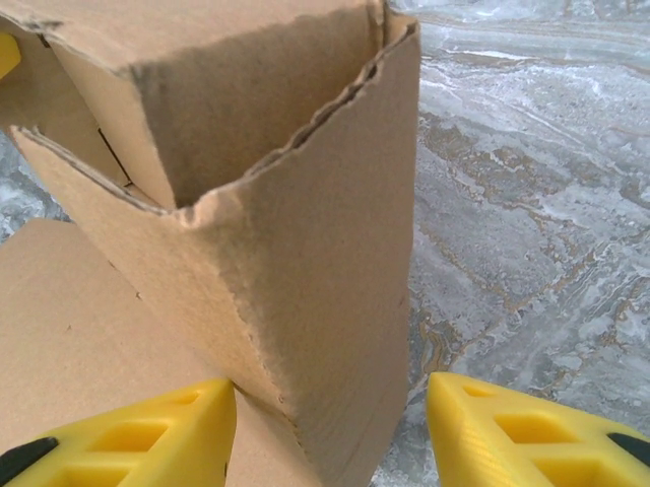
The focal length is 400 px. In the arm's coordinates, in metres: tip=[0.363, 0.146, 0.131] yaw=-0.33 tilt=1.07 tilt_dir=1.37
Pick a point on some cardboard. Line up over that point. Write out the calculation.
Cardboard: pixel (265, 240)
Going straight down, the gripper lands at: (330, 393)
Offset right in the picture ≈ 0.004 m
Offset up in the picture ≈ 0.008 m
Picture right, in the arm's axes = (cos(yaw), sin(yaw)) = (cos(-0.33), sin(-0.33)) = (0.946, -0.324)
Picture up, in the arm's axes = (-sin(yaw), cos(yaw)) = (0.324, 0.946)
Move = offset right × picture right + offset up × picture up = 0.004 × (0.946, -0.324) + 0.008 × (0.324, 0.946) = (0.006, 0.006) m
Goal = tip + move = (0.363, 0.146) + (0.006, 0.006) = (0.369, 0.152) m
Distance to move = √(0.006² + 0.006²) = 0.008 m
Lined up before the move (within 0.02 m)? 0.008 < 0.02, so yes
